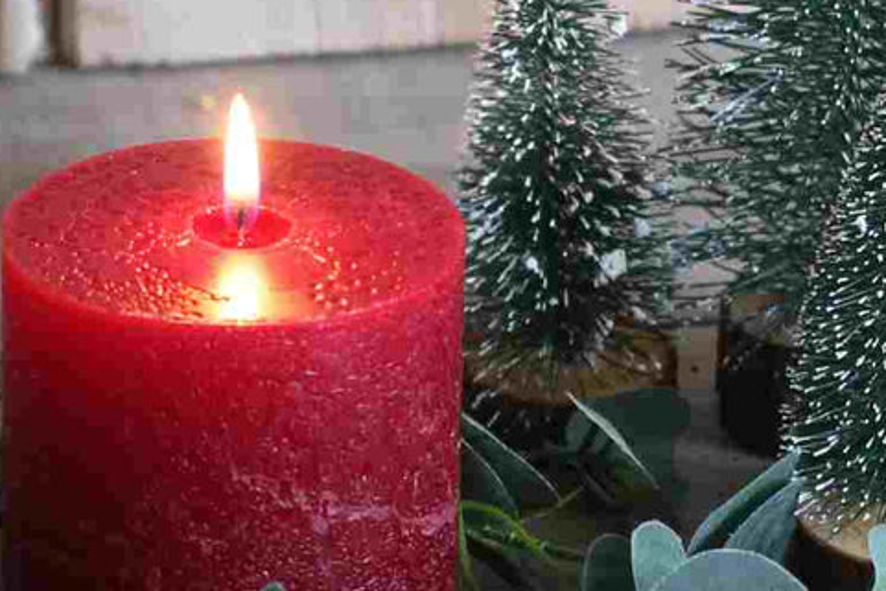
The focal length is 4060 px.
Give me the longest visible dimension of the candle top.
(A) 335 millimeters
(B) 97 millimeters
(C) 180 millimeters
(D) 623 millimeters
(B)
